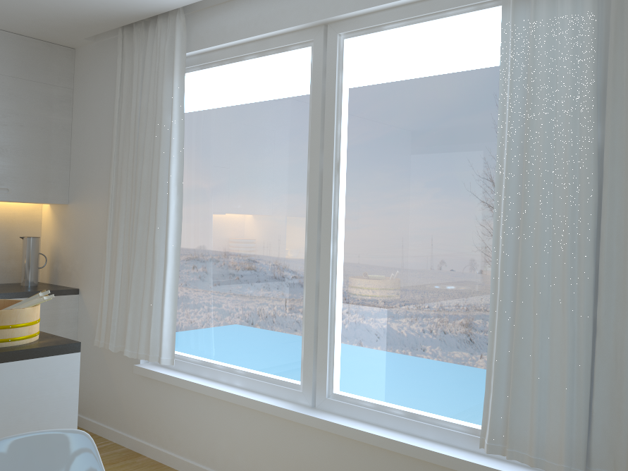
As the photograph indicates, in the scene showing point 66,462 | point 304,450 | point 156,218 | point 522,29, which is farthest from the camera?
point 156,218

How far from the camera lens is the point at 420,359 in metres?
2.78

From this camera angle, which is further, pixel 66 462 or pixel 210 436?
pixel 210 436

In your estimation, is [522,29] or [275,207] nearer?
[522,29]

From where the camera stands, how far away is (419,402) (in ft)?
9.14

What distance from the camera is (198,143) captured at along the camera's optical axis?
376cm

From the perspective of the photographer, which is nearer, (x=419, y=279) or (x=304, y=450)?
(x=419, y=279)

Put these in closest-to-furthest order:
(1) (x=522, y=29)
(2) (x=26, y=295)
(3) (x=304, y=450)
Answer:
(1) (x=522, y=29)
(3) (x=304, y=450)
(2) (x=26, y=295)

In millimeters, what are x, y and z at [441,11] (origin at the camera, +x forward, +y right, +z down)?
(2708, 559, -981)

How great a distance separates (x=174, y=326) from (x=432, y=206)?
1745 millimetres

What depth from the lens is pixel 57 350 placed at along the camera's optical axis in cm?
241

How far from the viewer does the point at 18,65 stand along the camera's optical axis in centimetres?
421

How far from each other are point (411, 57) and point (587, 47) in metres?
0.84

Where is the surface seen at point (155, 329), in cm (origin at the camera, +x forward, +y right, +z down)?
(369, -94, 55)

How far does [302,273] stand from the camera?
322 cm

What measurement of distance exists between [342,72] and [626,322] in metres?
1.70

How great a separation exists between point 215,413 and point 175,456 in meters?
0.45

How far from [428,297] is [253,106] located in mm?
1482

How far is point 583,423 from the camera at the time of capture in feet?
7.03

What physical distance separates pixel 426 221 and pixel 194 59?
6.12 feet

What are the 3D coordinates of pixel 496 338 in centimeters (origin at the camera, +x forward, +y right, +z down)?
(237, 68, 38)

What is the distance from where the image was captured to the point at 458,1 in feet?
8.67

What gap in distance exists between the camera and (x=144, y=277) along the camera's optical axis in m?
3.77
